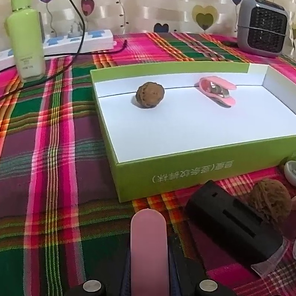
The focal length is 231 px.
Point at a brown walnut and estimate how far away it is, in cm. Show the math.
Position in the image: (149, 95)
Edges: (136, 92), (163, 98)
Size in pixels = √((163 − 136)² + (98 − 92)²) = 28 px
Real size ≈ 2.7 cm
Depth = focal length × real size ÷ size in pixels = 231 × 2.7 ÷ 28 = 22.3 cm
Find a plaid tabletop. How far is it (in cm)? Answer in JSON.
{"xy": [6, 190], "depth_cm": 15.6}
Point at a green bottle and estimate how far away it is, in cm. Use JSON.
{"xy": [25, 33], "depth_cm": 23.0}
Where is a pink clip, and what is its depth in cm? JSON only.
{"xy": [216, 91], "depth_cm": 23.8}
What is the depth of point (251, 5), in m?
0.327
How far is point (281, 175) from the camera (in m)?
0.173
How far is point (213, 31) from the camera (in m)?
0.516
